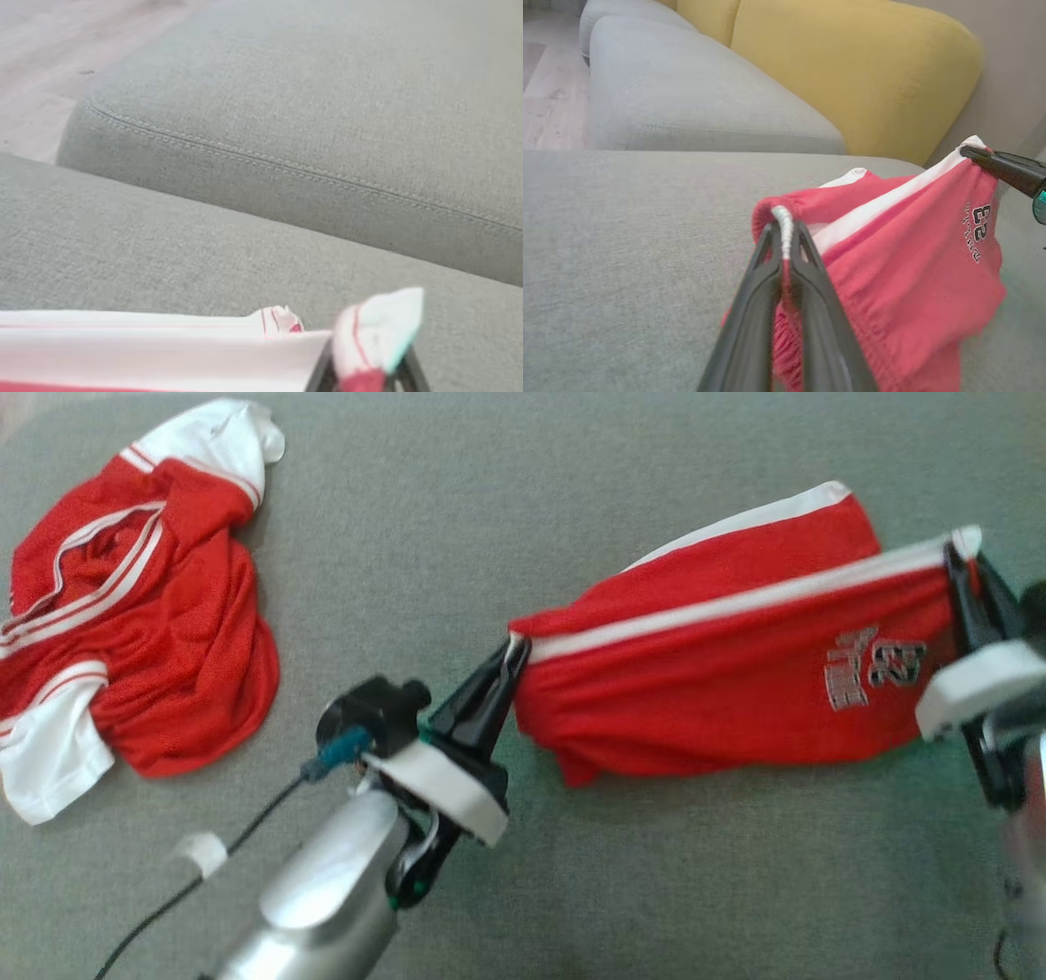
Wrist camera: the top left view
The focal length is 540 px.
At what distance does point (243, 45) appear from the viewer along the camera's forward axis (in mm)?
607

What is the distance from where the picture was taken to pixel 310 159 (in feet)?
1.554

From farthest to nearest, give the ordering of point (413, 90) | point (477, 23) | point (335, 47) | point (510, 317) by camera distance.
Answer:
point (477, 23)
point (335, 47)
point (413, 90)
point (510, 317)

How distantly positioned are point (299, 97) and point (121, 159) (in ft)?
0.547

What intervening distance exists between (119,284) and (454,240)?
0.965 feet

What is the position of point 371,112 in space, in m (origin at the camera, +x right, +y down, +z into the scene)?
(0.103, -0.077, 0.516)

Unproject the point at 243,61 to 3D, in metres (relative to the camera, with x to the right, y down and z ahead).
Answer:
(-0.014, -0.128, 0.573)

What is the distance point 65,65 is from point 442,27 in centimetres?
97.0

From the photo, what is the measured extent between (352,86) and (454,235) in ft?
0.623

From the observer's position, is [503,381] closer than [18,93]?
Yes

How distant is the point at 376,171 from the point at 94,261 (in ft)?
0.878

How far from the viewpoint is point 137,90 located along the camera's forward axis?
0.525m

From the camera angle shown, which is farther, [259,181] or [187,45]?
[187,45]

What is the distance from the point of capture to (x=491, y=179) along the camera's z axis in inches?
18.16

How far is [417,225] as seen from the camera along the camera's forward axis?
0.449 m

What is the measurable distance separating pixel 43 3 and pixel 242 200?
4.982 feet

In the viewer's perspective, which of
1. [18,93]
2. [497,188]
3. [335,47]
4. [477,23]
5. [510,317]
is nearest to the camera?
[510,317]

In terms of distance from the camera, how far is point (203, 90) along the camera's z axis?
52.3cm

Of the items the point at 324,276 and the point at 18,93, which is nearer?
the point at 324,276

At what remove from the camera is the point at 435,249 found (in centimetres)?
44.4

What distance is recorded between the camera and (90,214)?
31.1 cm

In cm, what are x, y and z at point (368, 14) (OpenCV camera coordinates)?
(14.5, -24.0, 76.2)

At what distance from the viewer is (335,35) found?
0.660m
